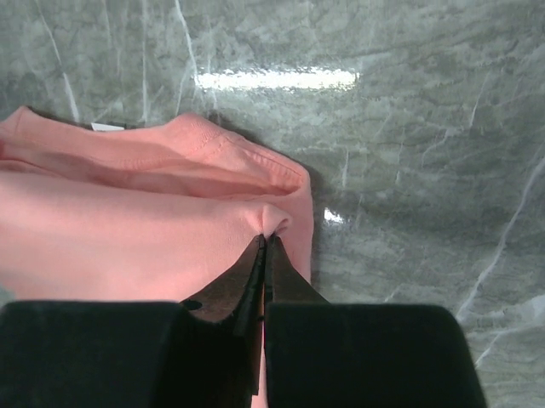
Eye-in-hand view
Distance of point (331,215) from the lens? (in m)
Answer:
About 0.174 meters from the camera.
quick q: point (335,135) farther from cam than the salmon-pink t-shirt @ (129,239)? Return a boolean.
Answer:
False
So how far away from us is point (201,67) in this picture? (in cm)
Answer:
Close to 17.3 centimeters.
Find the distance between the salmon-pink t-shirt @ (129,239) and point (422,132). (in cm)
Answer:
roughly 16.1 centimeters
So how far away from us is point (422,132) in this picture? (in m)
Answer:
I'd say 0.144 meters.
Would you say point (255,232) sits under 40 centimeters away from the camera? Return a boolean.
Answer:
True
